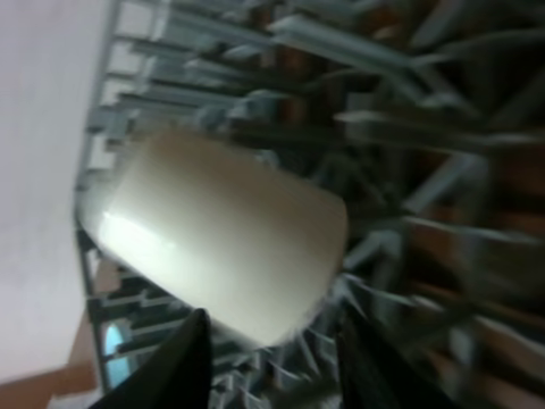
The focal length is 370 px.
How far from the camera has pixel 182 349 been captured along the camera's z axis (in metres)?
0.07

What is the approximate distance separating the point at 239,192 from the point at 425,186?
0.09 m

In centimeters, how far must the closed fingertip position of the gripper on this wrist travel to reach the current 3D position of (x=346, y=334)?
2.4

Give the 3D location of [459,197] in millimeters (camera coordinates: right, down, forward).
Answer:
(82, -3, 162)

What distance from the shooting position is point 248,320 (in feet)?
0.44

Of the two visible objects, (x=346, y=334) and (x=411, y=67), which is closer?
(x=346, y=334)

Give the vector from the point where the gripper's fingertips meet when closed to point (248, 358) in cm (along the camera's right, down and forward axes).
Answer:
(-1.8, 9.0, 20.4)

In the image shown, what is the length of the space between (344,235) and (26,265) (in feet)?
2.46

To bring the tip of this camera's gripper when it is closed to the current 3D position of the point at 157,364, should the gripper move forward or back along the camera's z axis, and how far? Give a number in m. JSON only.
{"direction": "back", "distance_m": 0.030}

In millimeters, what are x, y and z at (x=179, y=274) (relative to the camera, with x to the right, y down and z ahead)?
(-34, 26, 136)

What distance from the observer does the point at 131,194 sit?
0.14 meters

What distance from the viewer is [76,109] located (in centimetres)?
47.6

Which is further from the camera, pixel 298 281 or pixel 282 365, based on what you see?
pixel 282 365

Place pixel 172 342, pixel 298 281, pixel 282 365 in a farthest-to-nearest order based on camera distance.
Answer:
1. pixel 282 365
2. pixel 298 281
3. pixel 172 342

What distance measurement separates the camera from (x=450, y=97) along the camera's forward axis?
6.30 inches

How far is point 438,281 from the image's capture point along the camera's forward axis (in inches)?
6.80

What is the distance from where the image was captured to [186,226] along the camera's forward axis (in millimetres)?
134

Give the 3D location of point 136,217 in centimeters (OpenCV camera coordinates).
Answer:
(-5.0, 0.5, 13.6)

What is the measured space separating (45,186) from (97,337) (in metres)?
0.30

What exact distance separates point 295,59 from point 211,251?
161 millimetres

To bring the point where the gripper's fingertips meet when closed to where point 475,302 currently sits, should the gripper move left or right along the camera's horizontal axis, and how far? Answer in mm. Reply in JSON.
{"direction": "right", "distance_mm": 89}

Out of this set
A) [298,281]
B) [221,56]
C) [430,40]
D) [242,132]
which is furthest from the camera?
[221,56]

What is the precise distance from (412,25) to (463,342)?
0.15 meters

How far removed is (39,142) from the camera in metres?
0.49

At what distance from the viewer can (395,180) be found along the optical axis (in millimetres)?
184

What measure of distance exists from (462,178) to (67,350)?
1.26 m
